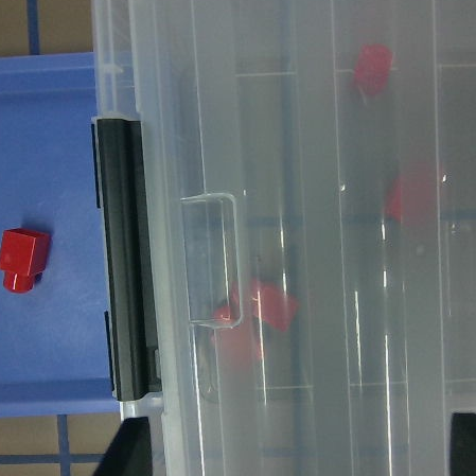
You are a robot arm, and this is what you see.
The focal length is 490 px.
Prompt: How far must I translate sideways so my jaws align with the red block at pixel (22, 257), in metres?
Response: left by 0.234m

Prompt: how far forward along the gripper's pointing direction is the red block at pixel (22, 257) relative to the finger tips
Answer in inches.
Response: 11.7in

